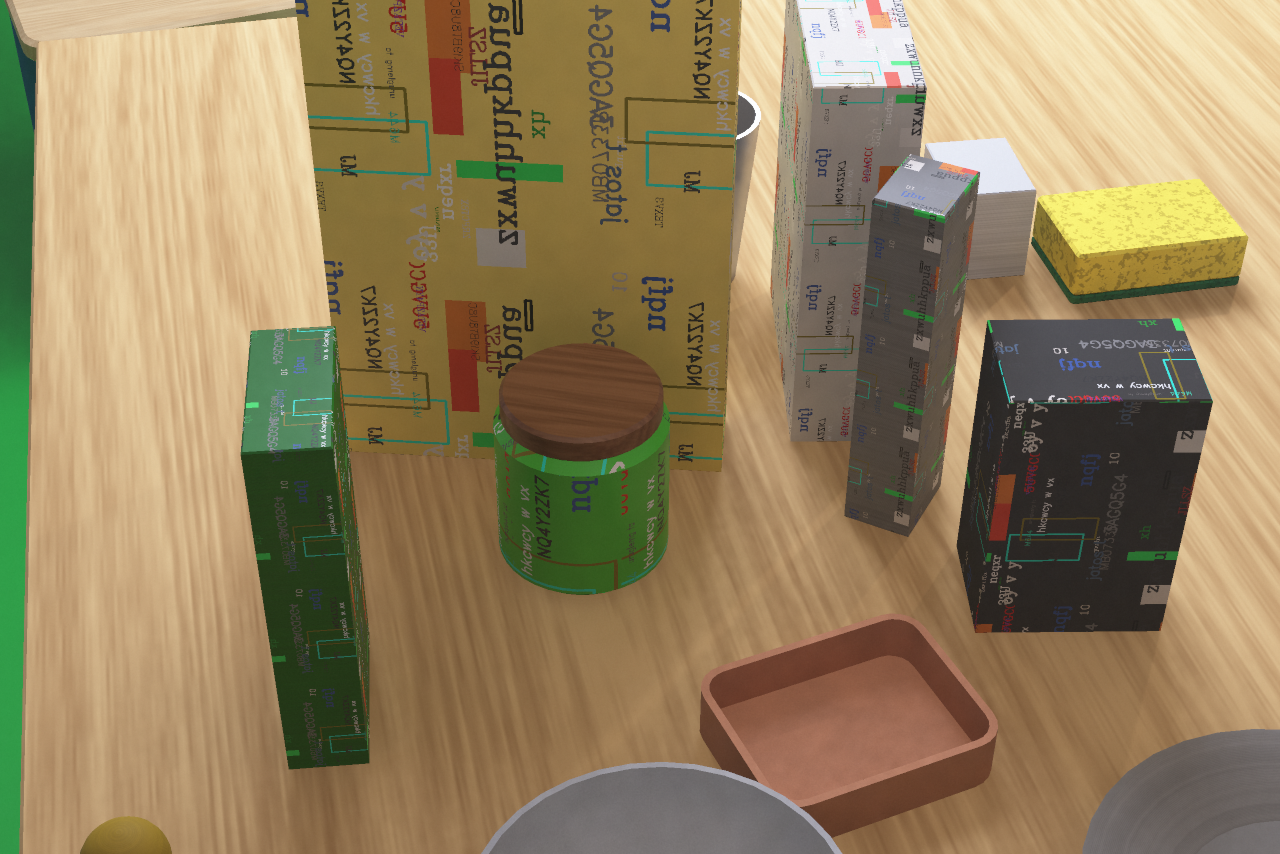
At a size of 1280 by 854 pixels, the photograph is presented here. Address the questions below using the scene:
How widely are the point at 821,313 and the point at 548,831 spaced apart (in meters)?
0.34

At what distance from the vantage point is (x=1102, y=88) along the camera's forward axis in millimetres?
1462

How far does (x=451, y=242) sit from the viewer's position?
3.378 ft

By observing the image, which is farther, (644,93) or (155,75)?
(155,75)

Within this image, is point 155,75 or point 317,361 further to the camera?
point 155,75

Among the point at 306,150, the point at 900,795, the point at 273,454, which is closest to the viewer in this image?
the point at 273,454

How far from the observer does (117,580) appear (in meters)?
1.04

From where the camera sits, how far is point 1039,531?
0.97m

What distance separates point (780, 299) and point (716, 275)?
160 mm

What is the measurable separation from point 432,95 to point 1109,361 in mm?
352

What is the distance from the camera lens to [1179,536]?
0.97 m

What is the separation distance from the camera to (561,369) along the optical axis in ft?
3.31

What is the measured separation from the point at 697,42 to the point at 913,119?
127mm

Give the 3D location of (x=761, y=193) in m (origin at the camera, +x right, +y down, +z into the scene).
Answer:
(0.082, -0.158, 1.344)

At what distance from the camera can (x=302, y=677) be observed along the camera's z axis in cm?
89.8

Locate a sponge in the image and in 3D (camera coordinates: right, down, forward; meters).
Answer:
[1138,241], at (0.309, -0.115, 1.231)

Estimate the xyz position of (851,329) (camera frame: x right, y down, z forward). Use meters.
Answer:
(0.115, -0.053, 1.083)

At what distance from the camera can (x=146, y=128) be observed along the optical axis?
140.9 cm
